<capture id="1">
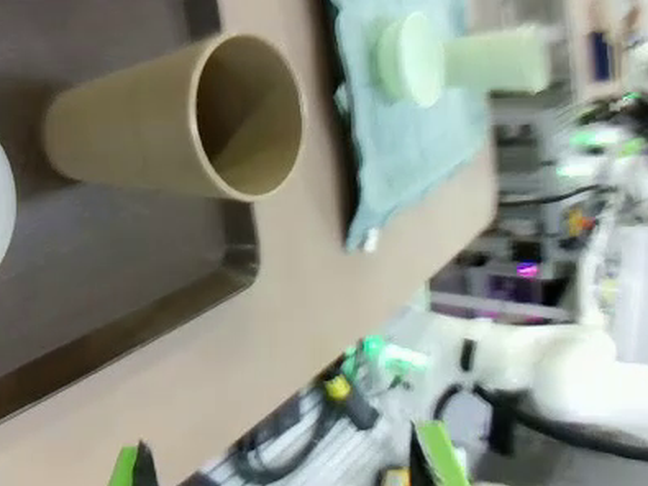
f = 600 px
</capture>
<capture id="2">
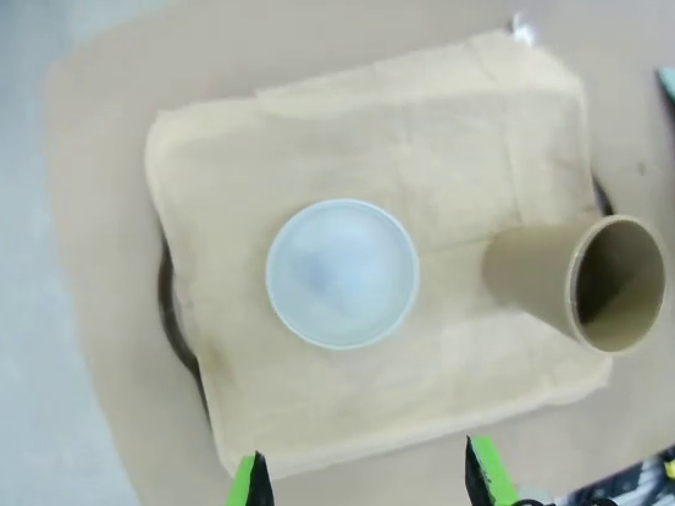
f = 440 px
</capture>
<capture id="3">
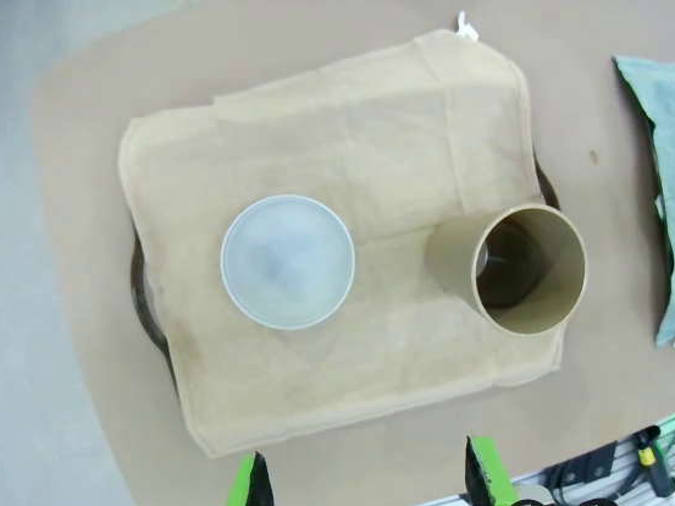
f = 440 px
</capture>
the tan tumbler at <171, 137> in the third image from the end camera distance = 29 cm
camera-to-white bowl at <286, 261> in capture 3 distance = 41 cm
